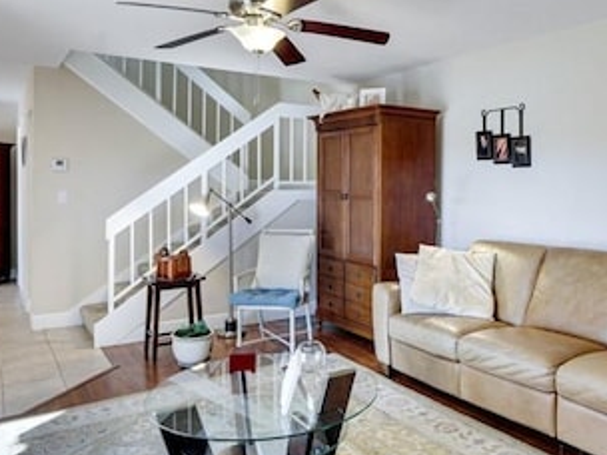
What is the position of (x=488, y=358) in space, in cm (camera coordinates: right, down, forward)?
(101, 71, 298)

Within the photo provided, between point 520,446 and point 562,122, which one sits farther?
point 562,122

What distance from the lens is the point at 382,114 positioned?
4344 mm

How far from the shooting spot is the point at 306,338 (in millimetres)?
5049

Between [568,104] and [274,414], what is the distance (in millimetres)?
2678

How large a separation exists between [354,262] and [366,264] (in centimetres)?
16

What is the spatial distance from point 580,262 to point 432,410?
123 cm

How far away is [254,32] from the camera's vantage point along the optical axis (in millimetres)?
2791

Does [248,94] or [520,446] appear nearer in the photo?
[520,446]

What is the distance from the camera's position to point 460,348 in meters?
3.17

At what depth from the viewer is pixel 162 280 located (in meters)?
4.74

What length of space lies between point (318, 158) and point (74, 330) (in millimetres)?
2604

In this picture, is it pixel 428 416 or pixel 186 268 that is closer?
pixel 428 416

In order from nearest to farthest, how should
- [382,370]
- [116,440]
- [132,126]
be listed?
[116,440] → [382,370] → [132,126]

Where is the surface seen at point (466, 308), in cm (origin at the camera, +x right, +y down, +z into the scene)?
(106, 52, 355)

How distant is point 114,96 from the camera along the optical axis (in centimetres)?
577

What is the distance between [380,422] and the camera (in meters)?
3.13

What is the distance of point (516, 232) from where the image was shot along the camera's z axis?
13.0 feet

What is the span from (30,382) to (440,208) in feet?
10.3

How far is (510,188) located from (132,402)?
2839mm

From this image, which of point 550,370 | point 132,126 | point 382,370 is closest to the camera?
point 550,370

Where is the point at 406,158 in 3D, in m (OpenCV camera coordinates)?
(0.84, -0.55, 4.45)

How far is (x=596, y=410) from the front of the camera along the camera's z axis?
2.42 metres
